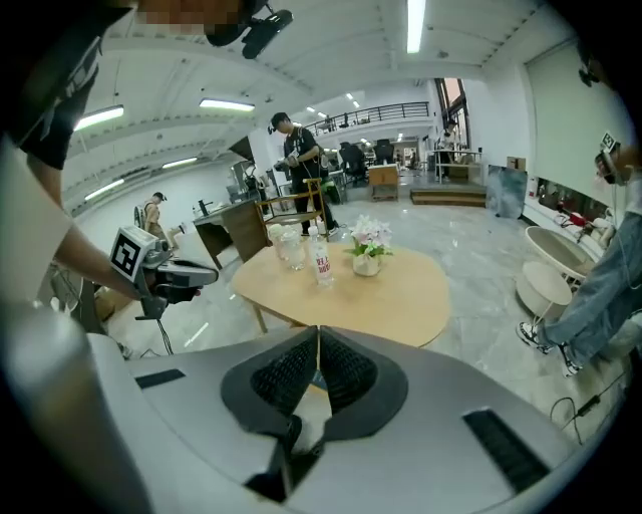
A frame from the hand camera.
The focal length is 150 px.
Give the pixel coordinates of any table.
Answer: column 401, row 296
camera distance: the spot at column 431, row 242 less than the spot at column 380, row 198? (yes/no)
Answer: yes
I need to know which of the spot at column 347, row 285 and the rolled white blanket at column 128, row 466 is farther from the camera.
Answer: not found
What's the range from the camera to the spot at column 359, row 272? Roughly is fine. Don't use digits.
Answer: fifty-six centimetres
